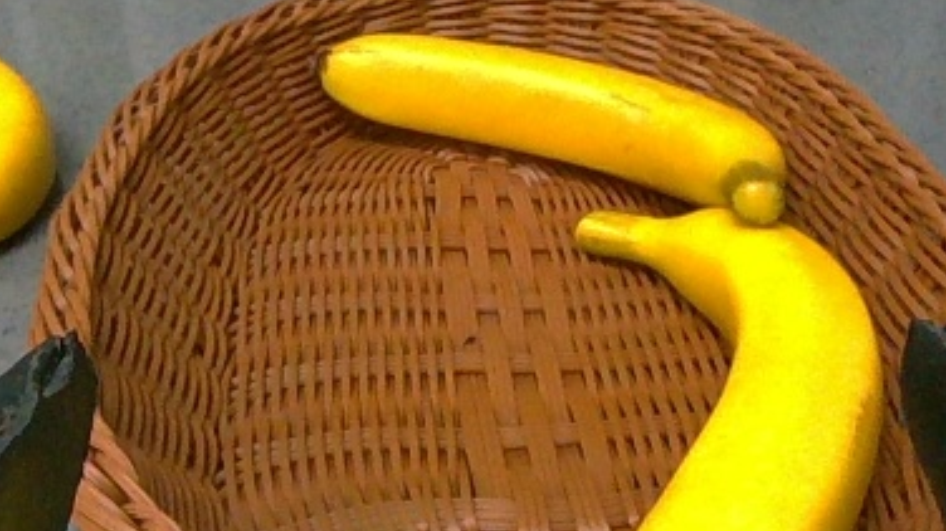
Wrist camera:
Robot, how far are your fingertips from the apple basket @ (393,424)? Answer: 0.194 m
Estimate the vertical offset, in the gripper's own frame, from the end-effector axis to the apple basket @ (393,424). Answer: 0.145 m down
